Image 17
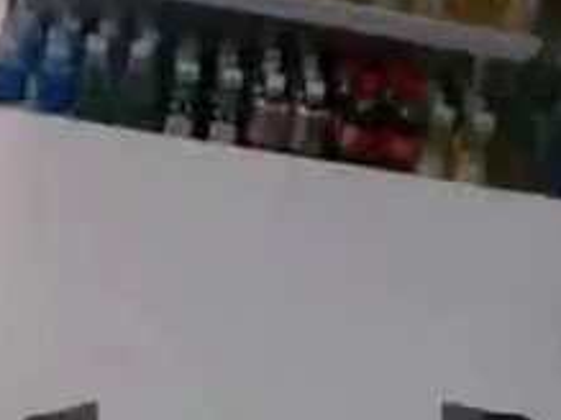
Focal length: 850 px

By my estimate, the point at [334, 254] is 52 cm from the camera.
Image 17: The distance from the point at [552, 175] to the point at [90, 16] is 83 cm.
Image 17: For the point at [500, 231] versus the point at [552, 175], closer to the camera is the point at [500, 231].
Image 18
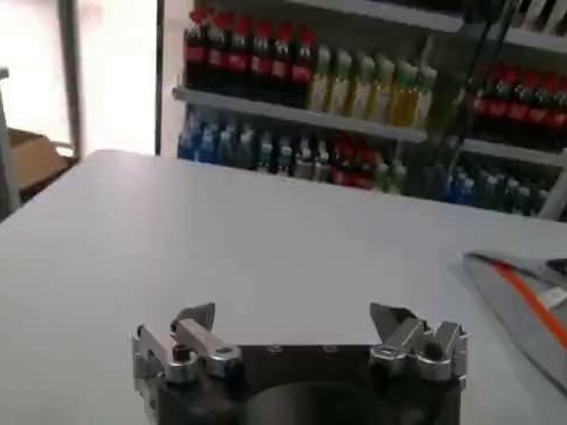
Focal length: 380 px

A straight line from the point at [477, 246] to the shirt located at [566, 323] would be 17 cm long.
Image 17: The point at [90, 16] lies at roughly 149 cm from the camera.
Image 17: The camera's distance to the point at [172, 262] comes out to 47 cm.
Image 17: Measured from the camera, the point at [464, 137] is 147 cm away.
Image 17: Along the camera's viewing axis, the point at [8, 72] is 136 cm out.
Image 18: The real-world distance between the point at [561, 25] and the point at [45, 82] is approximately 223 cm.
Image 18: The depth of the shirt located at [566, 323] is 38 cm.
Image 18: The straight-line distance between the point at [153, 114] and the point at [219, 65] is 87 cm.
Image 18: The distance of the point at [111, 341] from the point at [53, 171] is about 191 cm.
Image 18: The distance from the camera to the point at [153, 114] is 199 cm.
